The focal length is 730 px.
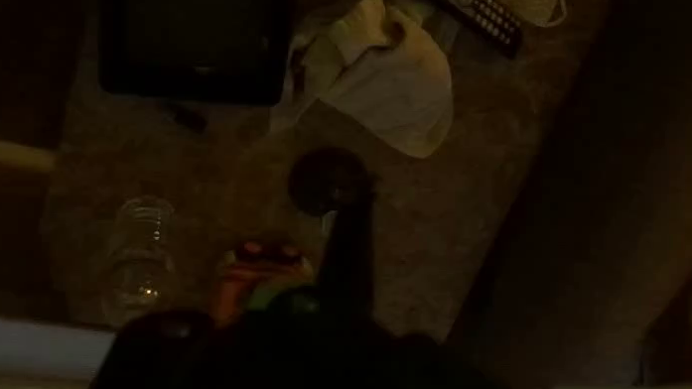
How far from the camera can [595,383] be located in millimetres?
917

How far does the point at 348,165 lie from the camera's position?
861 millimetres

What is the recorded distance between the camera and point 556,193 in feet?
2.848

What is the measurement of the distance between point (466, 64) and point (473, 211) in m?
0.206

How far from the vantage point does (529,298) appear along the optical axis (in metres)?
0.909

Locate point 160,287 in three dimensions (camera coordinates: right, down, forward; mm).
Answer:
(-177, 88, 741)

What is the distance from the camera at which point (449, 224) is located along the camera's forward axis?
3.075ft

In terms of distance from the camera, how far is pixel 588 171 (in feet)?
2.727

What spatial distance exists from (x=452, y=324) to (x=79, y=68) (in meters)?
0.578

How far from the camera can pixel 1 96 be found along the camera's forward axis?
1352 millimetres

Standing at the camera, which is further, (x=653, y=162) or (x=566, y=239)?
(x=566, y=239)

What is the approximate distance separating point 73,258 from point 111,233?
0.053m

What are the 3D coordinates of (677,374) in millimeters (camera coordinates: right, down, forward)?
(409, 224, 879)

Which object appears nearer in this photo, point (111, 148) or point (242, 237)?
point (111, 148)

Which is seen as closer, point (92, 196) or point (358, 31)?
point (358, 31)

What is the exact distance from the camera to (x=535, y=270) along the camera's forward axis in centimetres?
89.6

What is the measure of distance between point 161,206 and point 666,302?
611mm

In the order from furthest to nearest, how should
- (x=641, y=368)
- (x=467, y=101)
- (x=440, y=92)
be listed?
1. (x=641, y=368)
2. (x=467, y=101)
3. (x=440, y=92)

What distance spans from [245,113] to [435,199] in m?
0.262

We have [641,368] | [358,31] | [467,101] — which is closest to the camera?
[358,31]

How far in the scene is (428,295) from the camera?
0.990 m

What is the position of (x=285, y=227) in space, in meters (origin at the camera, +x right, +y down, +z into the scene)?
(-0.071, 0.039, 0.898)

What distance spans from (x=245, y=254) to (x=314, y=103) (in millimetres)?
202
